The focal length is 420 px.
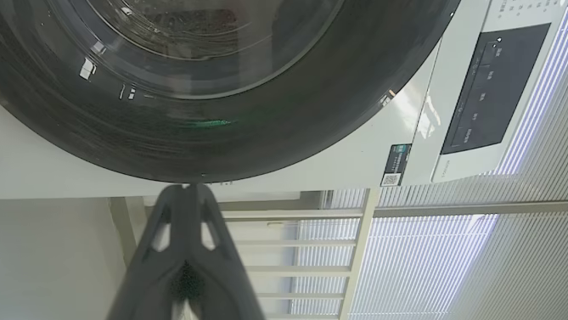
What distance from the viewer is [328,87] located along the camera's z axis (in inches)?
17.61

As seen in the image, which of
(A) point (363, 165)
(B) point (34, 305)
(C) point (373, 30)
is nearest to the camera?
(C) point (373, 30)

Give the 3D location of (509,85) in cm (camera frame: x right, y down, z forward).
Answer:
(25.0, -8.4, 53.2)

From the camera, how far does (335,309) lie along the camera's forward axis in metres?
2.42

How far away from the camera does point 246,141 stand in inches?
18.28

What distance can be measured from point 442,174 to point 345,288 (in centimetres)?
177.1

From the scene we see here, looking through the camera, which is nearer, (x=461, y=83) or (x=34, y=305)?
(x=461, y=83)

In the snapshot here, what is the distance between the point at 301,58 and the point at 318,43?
0.073ft

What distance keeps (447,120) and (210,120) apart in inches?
11.05

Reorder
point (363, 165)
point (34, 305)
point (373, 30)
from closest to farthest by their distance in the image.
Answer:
point (373, 30) < point (363, 165) < point (34, 305)

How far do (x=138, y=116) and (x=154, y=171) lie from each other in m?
0.07

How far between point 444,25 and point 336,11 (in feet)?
0.31

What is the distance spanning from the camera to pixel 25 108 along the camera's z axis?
15.30 inches

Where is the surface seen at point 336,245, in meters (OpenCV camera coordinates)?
(0.240, 0.413, 2.070)

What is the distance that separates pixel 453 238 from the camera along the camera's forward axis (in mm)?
2218

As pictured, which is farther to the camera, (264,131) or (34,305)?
(34,305)

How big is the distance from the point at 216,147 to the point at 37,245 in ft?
2.57

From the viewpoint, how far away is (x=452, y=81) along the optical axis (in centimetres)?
50.7

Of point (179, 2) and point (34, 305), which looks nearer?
point (179, 2)

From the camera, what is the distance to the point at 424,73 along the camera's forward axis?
0.49m

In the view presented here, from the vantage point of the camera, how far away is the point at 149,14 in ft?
1.43

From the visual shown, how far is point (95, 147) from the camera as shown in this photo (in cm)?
43.0

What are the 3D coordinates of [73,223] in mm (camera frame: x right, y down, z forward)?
(-660, 209, 1209)
